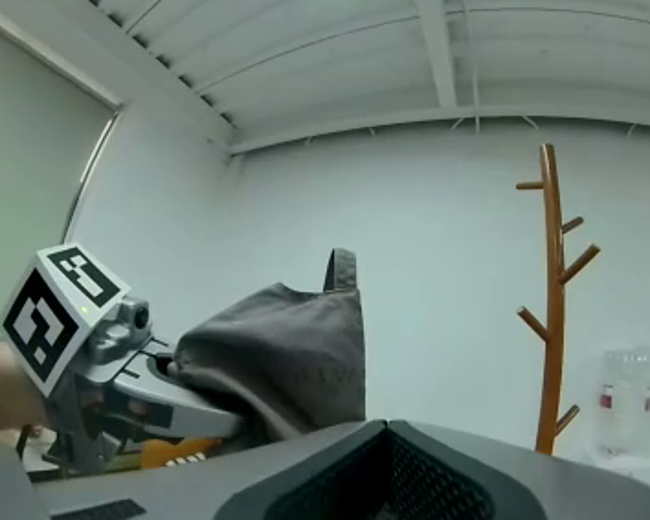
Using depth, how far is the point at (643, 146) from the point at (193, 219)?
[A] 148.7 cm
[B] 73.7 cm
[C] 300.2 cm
[C] 300.2 cm
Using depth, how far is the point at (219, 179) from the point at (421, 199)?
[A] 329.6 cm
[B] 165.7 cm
[B] 165.7 cm
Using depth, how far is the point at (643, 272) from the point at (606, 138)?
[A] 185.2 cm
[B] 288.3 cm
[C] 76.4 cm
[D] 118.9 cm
[C] 76.4 cm
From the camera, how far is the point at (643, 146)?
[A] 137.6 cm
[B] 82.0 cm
[B] 82.0 cm
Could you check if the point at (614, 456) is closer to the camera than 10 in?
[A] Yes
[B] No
[B] No
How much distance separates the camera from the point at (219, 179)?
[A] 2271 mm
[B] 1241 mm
[A] 2271 mm
